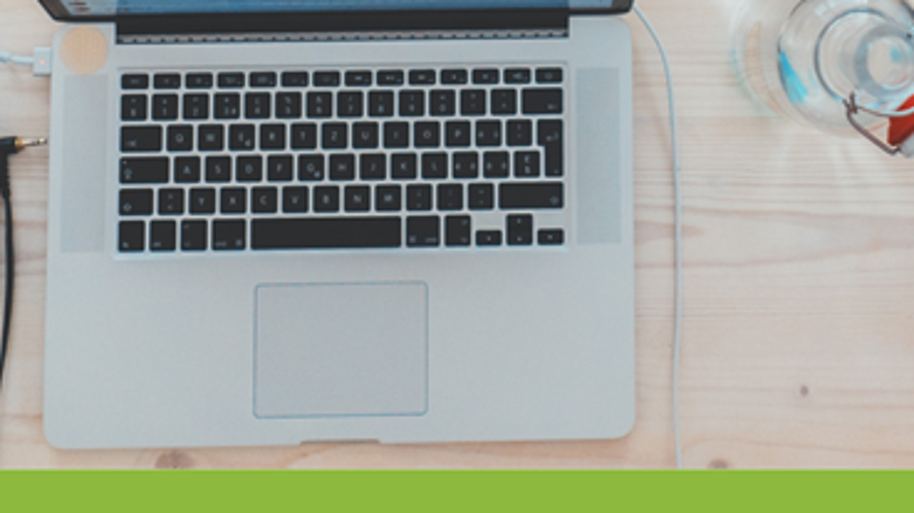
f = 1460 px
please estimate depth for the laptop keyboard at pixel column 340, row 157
86.8 cm
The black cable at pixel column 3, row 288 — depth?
90.7 cm
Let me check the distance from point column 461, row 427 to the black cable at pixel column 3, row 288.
29.8 cm
